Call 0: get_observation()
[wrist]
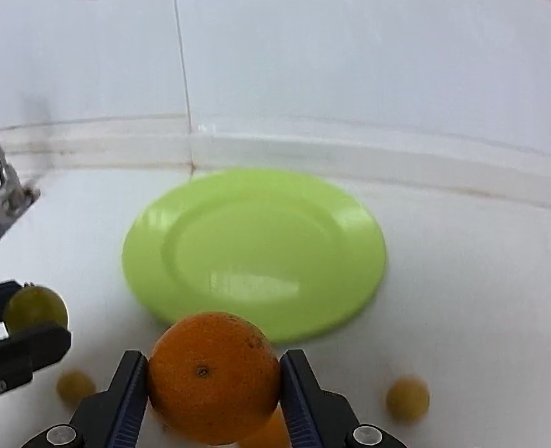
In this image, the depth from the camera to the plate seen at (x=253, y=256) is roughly 328 mm.
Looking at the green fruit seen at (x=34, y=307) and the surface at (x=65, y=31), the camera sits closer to the green fruit seen at (x=34, y=307).
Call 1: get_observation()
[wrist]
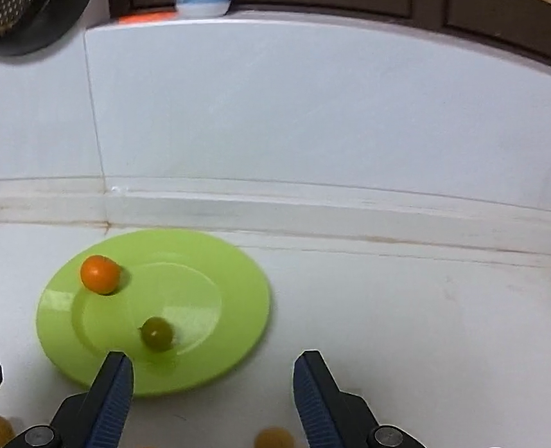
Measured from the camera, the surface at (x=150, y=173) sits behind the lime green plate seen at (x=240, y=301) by 94 mm.
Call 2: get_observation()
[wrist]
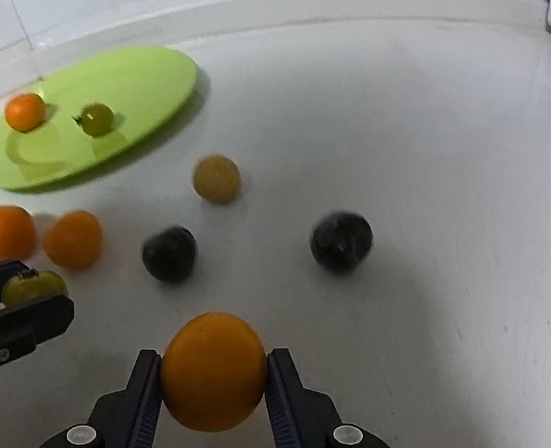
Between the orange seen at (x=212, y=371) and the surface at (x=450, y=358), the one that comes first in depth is the orange seen at (x=212, y=371).
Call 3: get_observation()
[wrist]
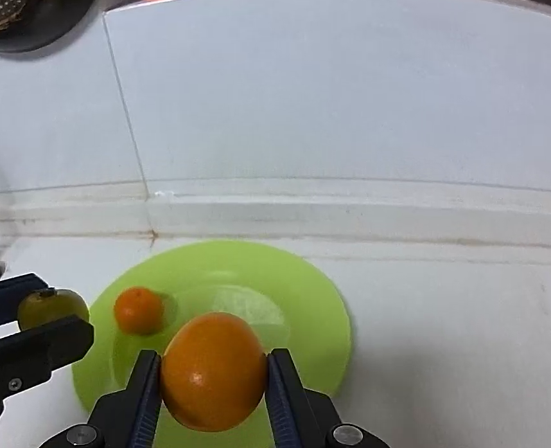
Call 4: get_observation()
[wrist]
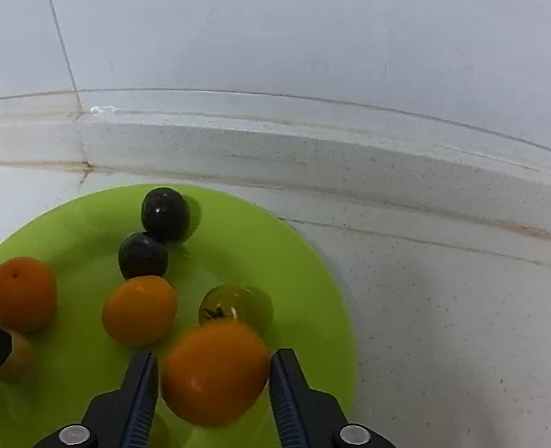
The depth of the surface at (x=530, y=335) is 191 mm.
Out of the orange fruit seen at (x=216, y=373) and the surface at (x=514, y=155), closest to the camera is the orange fruit seen at (x=216, y=373).
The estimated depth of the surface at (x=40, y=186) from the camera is 270 mm.
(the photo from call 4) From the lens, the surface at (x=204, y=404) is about 96 mm away.
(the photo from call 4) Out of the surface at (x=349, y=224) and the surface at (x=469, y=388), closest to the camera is the surface at (x=469, y=388).
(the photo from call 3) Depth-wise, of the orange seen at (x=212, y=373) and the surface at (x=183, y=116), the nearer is the orange seen at (x=212, y=373).
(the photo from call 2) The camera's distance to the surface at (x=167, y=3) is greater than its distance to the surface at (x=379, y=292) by 210 mm.
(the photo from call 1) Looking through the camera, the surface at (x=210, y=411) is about 268 mm away.
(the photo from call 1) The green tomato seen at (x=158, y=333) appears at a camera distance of 299 mm.
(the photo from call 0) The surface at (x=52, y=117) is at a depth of 449 mm.
